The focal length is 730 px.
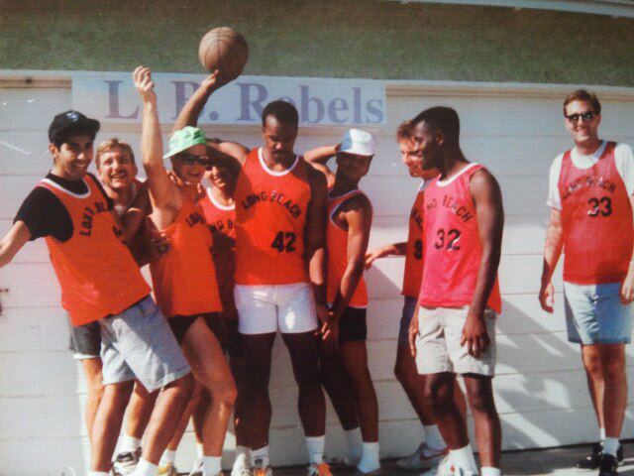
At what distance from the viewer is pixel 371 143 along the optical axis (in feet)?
14.6

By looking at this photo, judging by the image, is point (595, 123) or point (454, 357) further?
point (595, 123)

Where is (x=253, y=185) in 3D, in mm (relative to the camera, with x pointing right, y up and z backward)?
(-364, 296, -4133)

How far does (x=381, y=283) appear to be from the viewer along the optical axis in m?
4.73

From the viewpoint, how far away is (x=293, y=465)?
180 inches

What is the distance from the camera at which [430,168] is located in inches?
169

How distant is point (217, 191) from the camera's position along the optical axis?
14.2 feet

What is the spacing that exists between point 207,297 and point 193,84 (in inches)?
53.1

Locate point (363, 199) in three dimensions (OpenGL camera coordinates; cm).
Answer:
(27, 22, -426)

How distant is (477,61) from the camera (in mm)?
4945

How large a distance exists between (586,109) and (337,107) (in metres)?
1.64

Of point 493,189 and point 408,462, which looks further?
point 408,462

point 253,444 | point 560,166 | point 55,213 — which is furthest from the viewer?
point 560,166

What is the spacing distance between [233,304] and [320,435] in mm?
904

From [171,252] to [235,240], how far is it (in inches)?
19.4

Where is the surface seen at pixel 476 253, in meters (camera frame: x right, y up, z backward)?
(0.81, -0.08, -3.69)

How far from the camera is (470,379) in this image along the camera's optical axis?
3561 millimetres

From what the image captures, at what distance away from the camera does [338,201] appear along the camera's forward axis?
4285mm

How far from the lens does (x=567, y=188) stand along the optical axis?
4.64 meters

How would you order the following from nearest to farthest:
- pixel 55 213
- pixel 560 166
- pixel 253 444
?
1. pixel 55 213
2. pixel 253 444
3. pixel 560 166

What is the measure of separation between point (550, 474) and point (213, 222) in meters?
2.50

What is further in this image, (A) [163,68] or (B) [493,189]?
(A) [163,68]

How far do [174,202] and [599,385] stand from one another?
2.79 meters
